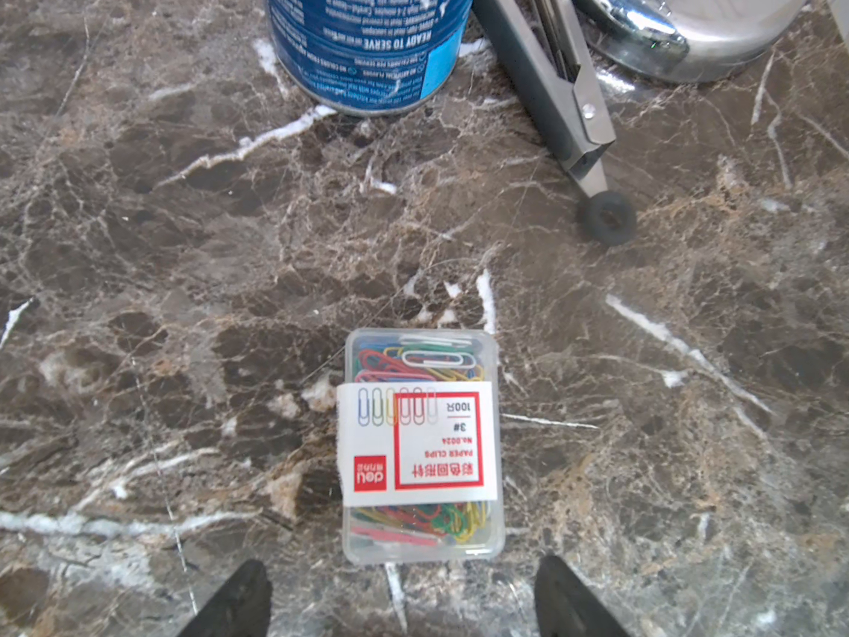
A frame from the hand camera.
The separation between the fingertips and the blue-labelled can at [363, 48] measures 0.16 m.
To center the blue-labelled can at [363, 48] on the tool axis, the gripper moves 0.02 m left and 0.11 m up.
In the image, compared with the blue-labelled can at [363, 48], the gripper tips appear lower.
